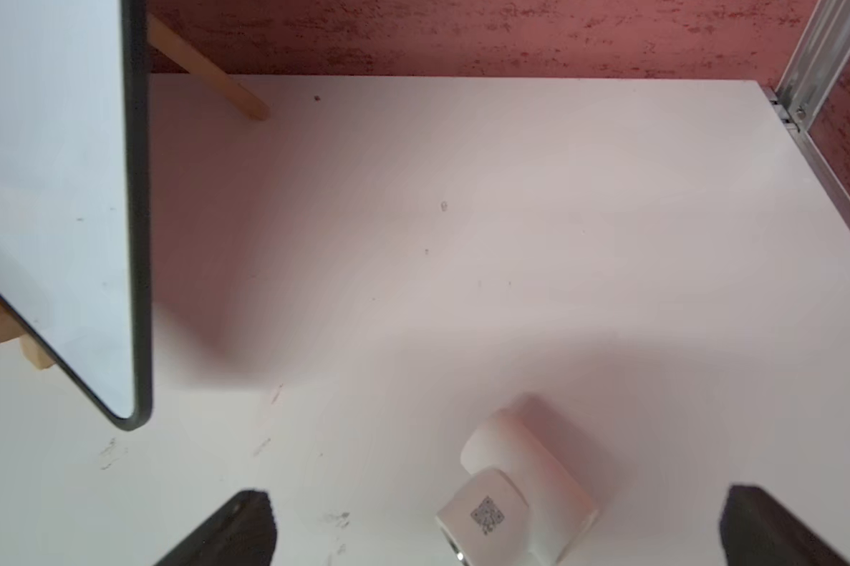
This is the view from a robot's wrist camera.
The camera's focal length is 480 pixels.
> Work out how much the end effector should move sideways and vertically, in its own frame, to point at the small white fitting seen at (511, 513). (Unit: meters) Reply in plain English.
Shift 0.008m to the right and 0.100m down.
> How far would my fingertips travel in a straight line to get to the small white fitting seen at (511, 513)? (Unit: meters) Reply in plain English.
I estimate 0.124m.
